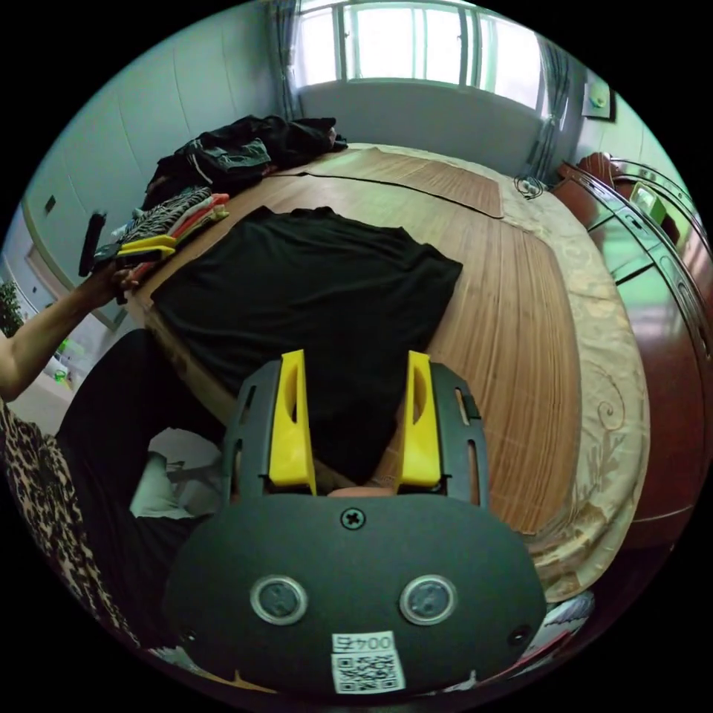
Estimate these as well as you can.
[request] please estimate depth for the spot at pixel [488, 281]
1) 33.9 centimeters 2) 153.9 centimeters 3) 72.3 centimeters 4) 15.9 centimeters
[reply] 1
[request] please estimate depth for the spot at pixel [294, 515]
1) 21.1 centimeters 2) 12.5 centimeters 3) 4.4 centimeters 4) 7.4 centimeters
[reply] 3
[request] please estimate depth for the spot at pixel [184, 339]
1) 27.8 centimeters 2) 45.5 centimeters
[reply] 1
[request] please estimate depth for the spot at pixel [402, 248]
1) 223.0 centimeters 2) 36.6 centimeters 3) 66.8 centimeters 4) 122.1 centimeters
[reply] 2
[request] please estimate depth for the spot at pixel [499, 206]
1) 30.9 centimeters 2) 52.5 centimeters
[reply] 2
